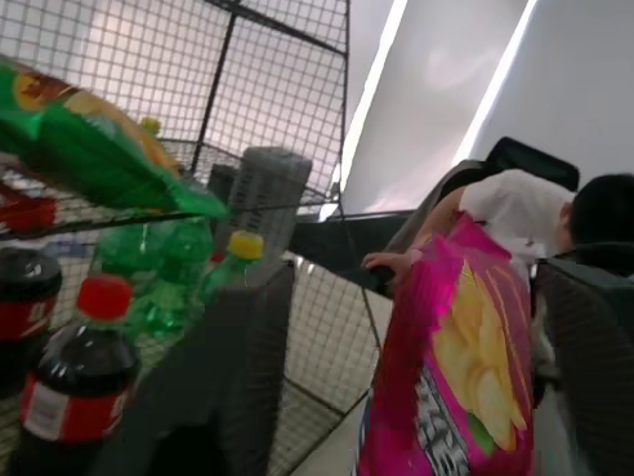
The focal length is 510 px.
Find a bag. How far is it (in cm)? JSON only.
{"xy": [445, 456], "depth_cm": 9.8}
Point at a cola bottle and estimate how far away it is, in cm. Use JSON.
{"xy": [81, 378], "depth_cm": 29.2}
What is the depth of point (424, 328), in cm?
11.8
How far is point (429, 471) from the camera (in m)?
0.096
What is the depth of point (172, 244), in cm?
49.7
